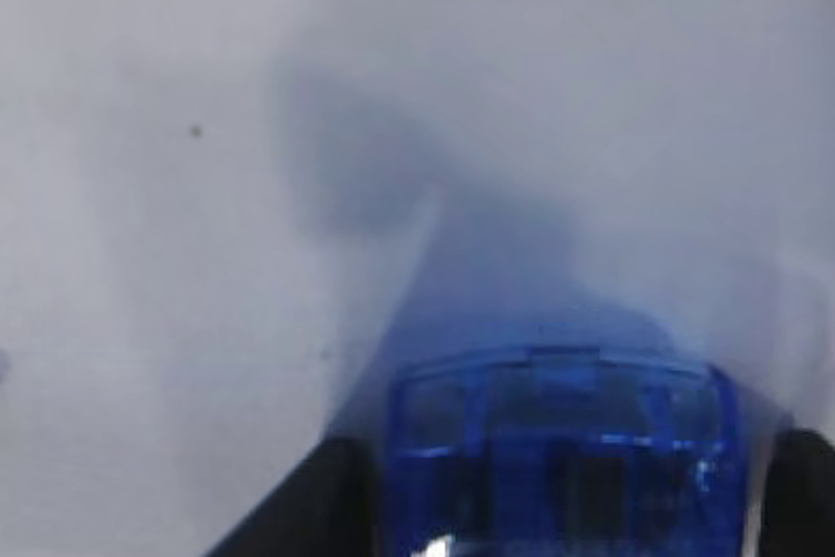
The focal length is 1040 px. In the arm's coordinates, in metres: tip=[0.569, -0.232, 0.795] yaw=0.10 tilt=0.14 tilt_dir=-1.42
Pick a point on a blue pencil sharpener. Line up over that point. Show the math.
Blue pencil sharpener: pixel (562, 526)
Going straight down, the gripper lands at: (560, 465)
Offset right in the picture ~ -0.001 m
Offset up in the picture ~ 0.010 m, ignoring height (the point only appears below the landing spot because of the viewpoint)
Picture right, in the arm's axes = (cos(yaw), sin(yaw)) = (cos(0.10), sin(0.10)) = (0.995, 0.100)
Picture up, in the arm's axes = (-sin(yaw), cos(yaw)) = (-0.100, 0.995)
Move = offset right * picture right + offset up * picture up = -0.001 * (0.995, 0.100) + 0.010 * (-0.100, 0.995) = (-0.002, 0.010) m
Target = tip + move = (0.569, -0.232) + (-0.002, 0.010) = (0.567, -0.222) m
Distance to move = sqrt((-0.002)**2 + 0.010**2) = 0.010 m
Lined up already (within 0.02 m)? 0.010 < 0.02, so yes
